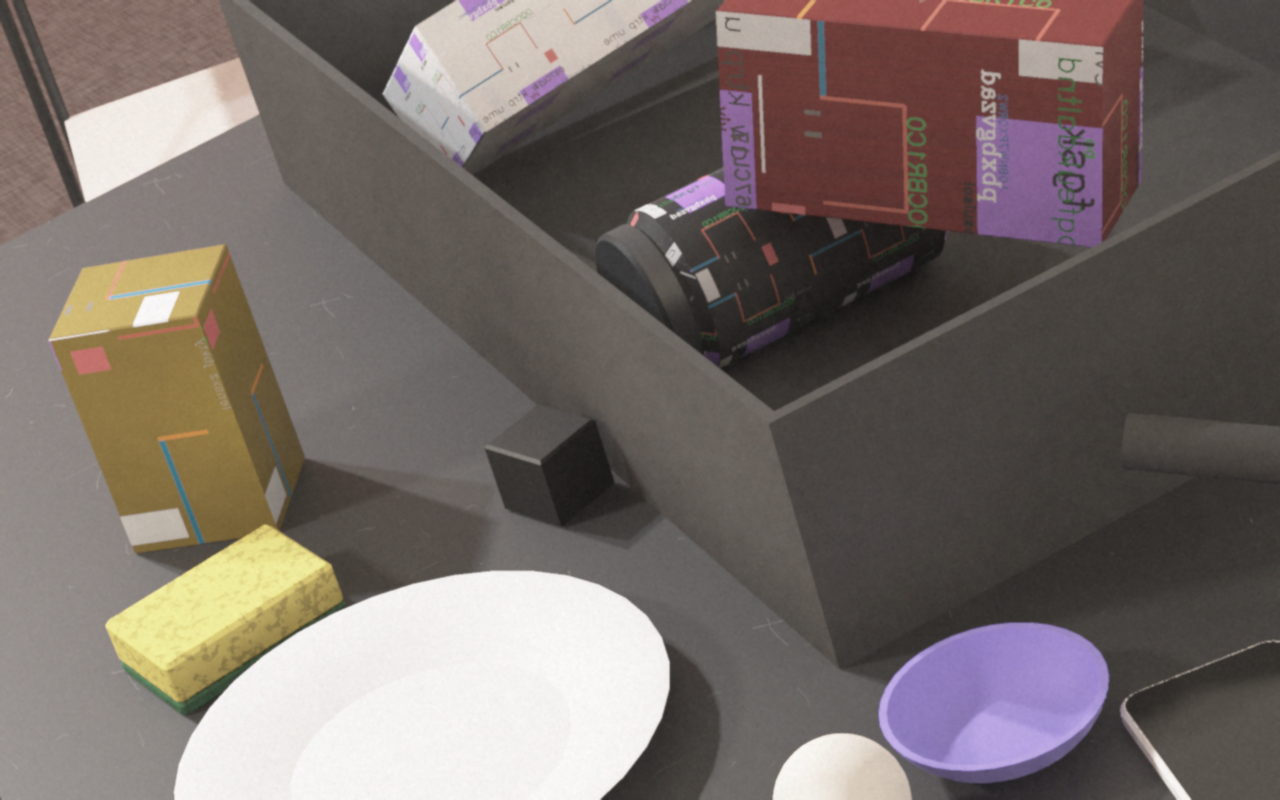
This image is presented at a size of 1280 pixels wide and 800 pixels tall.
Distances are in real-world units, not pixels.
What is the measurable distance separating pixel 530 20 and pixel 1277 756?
0.59m

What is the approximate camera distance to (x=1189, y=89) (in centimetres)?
177.6

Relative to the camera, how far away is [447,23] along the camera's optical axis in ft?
5.72

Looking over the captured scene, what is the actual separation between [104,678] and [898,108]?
42.3 cm

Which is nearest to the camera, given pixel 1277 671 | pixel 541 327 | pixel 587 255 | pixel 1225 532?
pixel 1277 671

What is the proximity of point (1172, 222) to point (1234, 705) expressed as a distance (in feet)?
0.67

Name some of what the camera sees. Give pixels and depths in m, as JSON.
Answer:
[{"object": "bowl", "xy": [995, 701], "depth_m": 1.412}, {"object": "box", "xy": [935, 112], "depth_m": 1.552}]

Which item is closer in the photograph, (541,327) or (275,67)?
(541,327)

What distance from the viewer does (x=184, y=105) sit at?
297.8 centimetres

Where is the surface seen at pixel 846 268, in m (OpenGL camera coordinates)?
(0.093, 0.059, -1.648)

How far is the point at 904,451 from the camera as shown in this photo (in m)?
1.44

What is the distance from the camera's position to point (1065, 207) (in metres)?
1.55

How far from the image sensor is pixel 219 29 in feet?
12.67

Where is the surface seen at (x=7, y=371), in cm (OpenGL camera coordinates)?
(-32.0, 1.4, -185.4)

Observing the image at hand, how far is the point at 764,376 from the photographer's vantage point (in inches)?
65.21

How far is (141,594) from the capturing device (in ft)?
5.39

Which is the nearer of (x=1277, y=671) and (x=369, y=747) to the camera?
(x=1277, y=671)

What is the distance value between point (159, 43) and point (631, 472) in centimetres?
236.0
